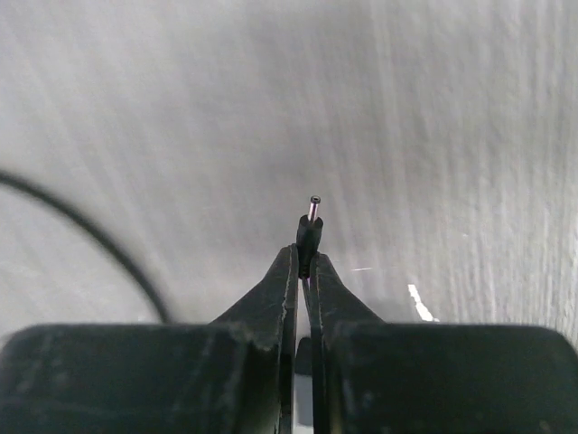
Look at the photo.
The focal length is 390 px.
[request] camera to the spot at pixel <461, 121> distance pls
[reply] 15.0 cm
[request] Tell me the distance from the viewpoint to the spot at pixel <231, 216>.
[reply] 19.9 cm
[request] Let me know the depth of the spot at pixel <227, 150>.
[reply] 18.1 cm
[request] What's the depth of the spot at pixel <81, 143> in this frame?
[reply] 19.7 cm
